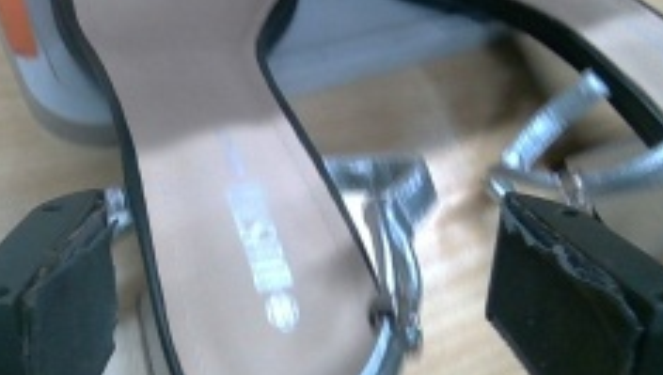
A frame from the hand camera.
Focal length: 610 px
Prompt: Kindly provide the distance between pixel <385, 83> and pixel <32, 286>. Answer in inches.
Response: 7.5

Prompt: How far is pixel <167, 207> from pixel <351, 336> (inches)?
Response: 2.0

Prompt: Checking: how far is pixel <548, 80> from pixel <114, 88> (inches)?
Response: 7.6

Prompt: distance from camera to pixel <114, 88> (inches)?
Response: 6.3

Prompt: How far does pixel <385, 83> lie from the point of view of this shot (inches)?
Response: 9.7

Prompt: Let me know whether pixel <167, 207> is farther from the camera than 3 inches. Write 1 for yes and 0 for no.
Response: 1

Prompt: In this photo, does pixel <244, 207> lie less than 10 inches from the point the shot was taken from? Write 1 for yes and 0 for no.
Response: 1

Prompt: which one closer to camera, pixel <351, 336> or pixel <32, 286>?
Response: pixel <32, 286>

